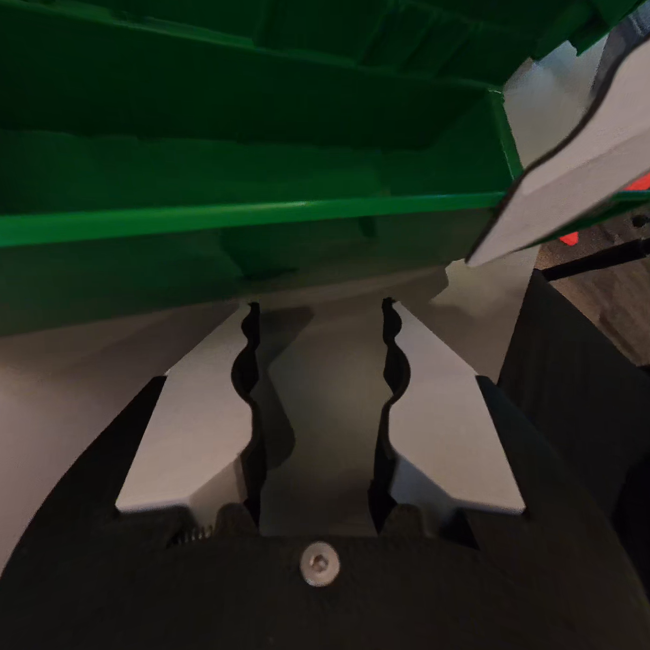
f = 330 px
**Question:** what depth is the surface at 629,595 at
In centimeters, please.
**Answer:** around 4.8 centimeters

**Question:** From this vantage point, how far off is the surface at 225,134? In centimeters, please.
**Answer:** around 16.2 centimeters

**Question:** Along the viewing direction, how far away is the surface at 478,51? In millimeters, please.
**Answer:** around 161 millimeters

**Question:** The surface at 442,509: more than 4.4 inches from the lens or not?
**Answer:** nope

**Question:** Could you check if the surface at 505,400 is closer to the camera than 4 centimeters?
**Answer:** nope

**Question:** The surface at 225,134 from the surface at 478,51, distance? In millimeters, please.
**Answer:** around 127 millimeters

